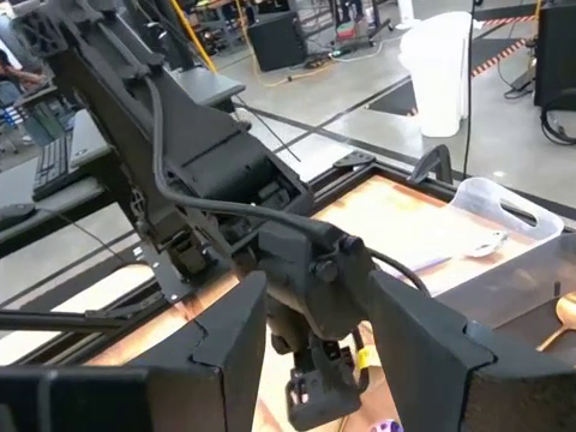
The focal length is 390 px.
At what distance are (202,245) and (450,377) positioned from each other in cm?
57.2

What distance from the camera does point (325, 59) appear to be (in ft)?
14.57

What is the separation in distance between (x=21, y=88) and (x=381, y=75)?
128.99 inches

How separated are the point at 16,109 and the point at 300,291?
164.11 inches

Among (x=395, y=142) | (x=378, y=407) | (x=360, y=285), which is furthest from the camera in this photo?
(x=395, y=142)

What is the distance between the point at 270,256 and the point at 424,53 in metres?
2.20

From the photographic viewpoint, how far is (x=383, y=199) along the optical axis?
658 mm

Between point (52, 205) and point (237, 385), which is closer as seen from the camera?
point (237, 385)

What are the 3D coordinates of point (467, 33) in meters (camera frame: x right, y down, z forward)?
(0.942, -0.961, 2.042)

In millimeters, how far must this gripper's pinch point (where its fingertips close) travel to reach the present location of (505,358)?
54

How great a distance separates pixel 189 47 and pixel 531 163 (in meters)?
1.70

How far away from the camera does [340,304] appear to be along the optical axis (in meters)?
0.24

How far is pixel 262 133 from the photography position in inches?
129.23

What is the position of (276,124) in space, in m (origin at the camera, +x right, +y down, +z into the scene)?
(-0.100, -0.792, 3.373)

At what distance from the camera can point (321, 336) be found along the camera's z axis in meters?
0.23

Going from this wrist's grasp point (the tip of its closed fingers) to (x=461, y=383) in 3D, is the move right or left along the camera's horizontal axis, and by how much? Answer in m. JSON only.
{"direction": "right", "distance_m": 0.018}

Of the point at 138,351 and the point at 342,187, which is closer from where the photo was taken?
the point at 138,351

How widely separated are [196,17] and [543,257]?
5772 millimetres

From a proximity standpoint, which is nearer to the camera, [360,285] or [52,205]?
[360,285]

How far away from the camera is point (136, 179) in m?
0.49

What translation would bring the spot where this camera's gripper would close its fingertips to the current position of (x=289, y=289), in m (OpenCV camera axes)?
(-0.009, 0.026, 0.129)

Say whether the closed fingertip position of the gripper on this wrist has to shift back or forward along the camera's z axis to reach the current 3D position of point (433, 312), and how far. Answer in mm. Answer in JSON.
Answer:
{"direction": "back", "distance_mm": 30}

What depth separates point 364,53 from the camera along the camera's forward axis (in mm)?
4260

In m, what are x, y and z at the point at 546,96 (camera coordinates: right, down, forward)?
(1.443, -0.667, 2.169)

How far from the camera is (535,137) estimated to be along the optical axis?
2.11m

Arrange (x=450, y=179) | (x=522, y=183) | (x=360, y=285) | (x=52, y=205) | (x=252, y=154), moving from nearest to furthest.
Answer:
1. (x=360, y=285)
2. (x=252, y=154)
3. (x=450, y=179)
4. (x=52, y=205)
5. (x=522, y=183)

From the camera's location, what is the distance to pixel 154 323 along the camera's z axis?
1.909ft
